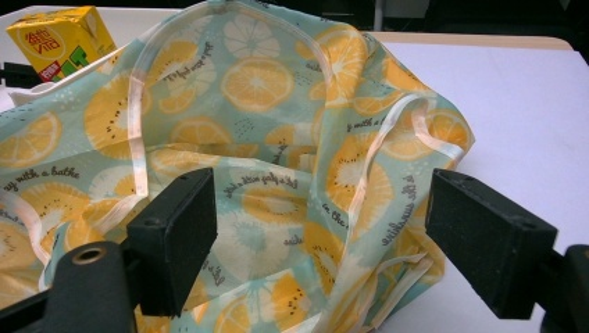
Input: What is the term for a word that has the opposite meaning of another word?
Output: An antonym.
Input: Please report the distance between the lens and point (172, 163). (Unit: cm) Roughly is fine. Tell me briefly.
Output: 18 cm.
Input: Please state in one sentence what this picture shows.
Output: A thin, light green fabric item printed with orange slices, apparently a bag, lies crumpled on a white surface in front of two black gripper fingers.
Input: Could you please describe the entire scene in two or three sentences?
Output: A pale green fabric item with a pattern of orange slices and dark cursive writing is spread loosely over a white tabletop, with light-coloured trim running along its edges. Two black gripper fingers extend into view from the bottom of the picture. A yellow drink carton is visible in the upper left, and the background beyond the table is dark.
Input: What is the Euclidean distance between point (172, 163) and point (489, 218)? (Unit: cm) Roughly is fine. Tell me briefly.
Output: Just about 16 cm.
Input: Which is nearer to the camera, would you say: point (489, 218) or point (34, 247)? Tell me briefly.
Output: Point (489, 218) is closer.
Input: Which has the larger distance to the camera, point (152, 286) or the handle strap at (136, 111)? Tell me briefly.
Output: Probably the handle strap at (136, 111).
